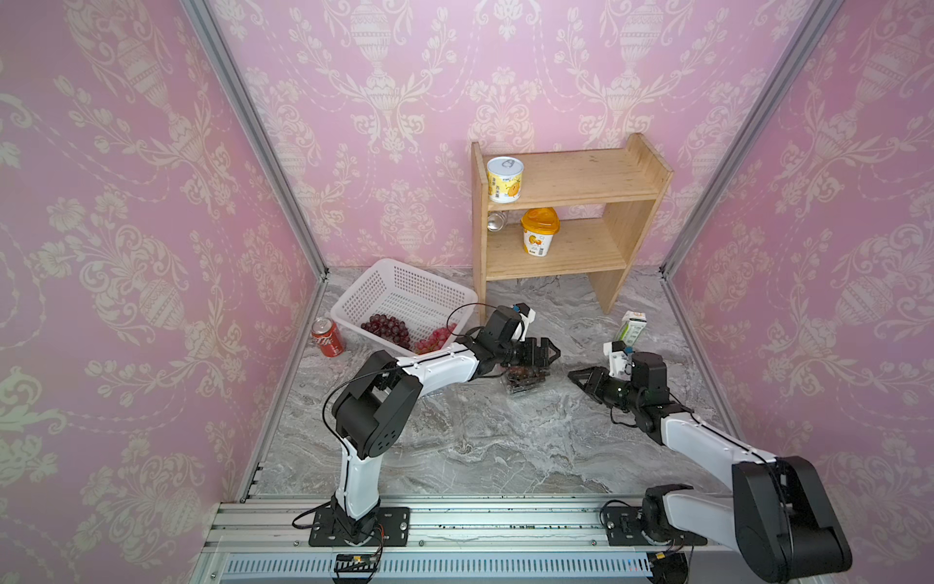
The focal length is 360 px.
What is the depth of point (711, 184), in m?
0.995
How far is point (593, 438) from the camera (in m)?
0.874
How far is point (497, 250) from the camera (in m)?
0.985
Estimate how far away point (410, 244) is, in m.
1.188
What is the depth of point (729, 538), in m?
0.495
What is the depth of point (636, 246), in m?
0.894
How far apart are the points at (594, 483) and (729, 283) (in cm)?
64.7
